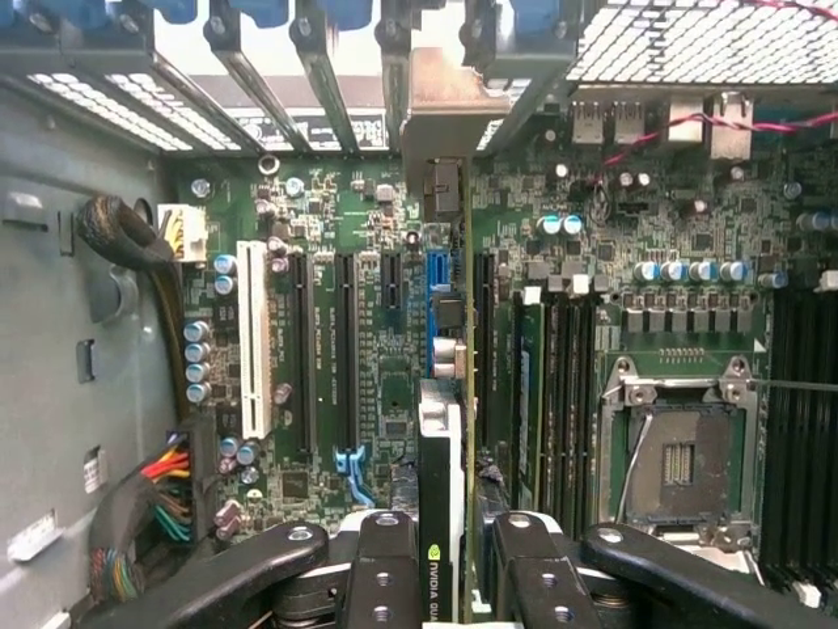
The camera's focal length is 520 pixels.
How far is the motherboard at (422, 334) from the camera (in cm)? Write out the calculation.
Actual span ≈ 26.6 cm
Endpoints: (194, 337), (771, 330)
Span in the image = √((771 − 194)² + (337 − 330)²) = 577 px
Distance from the camera = focal length × actual span / span in the image = 520 × 26.6 / 577 = 24.0 cm
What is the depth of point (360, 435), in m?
0.240
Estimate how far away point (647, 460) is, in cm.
24.3
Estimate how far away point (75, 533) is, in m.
0.167
